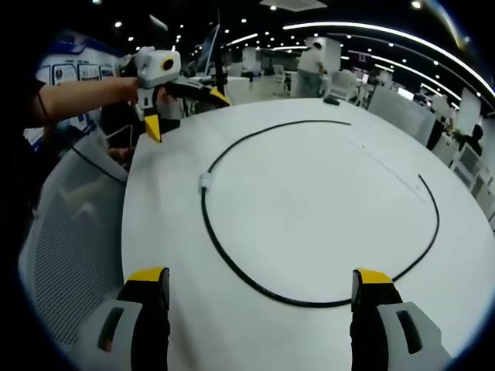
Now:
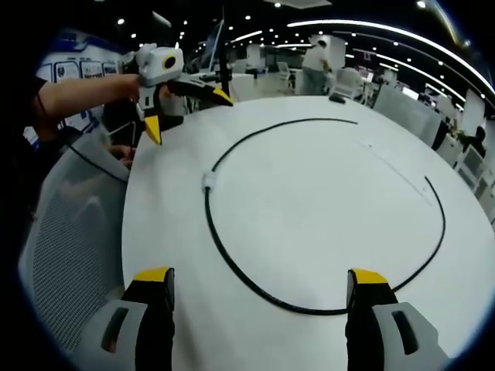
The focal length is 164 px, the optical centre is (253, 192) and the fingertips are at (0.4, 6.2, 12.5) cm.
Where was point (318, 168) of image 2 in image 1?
[311, 168]
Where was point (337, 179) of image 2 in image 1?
[330, 179]
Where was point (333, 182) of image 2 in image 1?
[327, 181]
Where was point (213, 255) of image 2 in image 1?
[210, 254]
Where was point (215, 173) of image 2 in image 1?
[211, 174]
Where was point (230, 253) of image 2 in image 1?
[227, 252]
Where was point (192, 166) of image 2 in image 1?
[188, 168]
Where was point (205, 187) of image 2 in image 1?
[201, 187]
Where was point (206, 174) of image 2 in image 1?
[202, 175]
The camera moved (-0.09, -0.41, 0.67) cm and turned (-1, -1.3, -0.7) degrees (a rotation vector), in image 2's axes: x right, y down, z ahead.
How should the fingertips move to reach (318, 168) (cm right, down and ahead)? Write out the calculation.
Same point in image 1: (311, 168)
Lens distortion: small
Corrected for the turn = (311, 168) rotated by (1, 1.3, 0.7) degrees = (316, 166)
Disparity in x = 316 - 318 = -2 px, too small to triangulate
Depth by eye ~ 28.8 cm
Right of the camera ~ 12.1 cm
Down from the camera ~ -4.5 cm
From the fingertips = (right, down, depth) - fingertips = (12.1, -4.5, 28.8) - (0.4, 6.2, 12.5) = (11.7, -10.7, 16.3) cm
Would closing now pinch that exact spot? no
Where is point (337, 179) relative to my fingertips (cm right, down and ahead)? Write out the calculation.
Same point in image 1: (330, 179)
Lens distortion: small
Corrected for the turn = (330, 179) rotated by (1, 1.3, 0.7) degrees = (335, 177)
Disparity in x = 335 - 337 = -2 px, too small to triangulate
Depth by eye ~ 26.4 cm
Right of the camera ~ 15.0 cm
Down from the camera ~ -2.2 cm
From the fingertips = (right, down, depth) - fingertips = (15.0, -2.2, 26.4) - (0.4, 6.2, 12.5) = (14.6, -8.4, 13.9) cm
Would closing now pinch that exact spot? no
